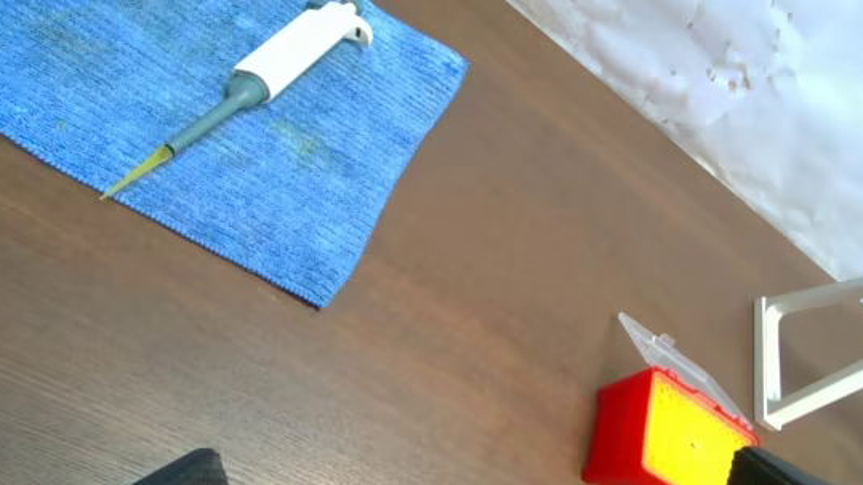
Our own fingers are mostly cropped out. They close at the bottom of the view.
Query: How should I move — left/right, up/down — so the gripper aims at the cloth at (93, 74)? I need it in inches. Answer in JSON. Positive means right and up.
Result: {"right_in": -9.7, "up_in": 2.0}
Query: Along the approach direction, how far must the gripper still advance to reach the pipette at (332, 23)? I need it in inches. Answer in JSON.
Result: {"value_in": 15.2}
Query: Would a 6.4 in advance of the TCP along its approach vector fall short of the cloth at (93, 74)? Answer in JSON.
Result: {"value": true}
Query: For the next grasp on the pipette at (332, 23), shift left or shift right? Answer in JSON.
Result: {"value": "left"}
